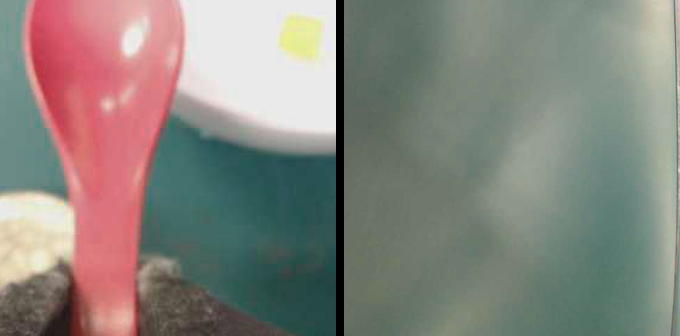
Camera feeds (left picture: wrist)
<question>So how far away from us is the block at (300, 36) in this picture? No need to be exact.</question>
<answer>0.27 m</answer>
